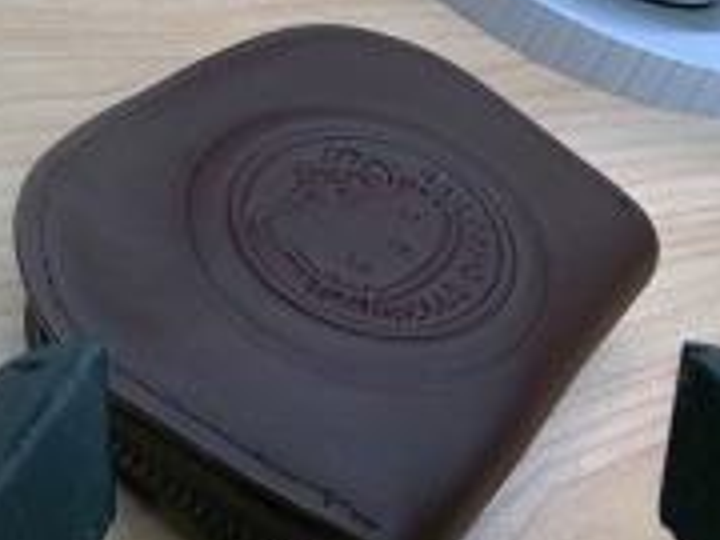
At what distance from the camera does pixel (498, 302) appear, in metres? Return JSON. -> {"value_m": 0.144}
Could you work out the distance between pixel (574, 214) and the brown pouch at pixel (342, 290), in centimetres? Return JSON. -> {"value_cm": 5.4}
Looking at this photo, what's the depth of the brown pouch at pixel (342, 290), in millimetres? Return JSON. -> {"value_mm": 135}
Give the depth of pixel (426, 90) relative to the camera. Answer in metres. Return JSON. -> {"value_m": 0.176}
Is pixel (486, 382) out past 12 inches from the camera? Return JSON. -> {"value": false}
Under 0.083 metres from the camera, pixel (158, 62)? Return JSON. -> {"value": false}
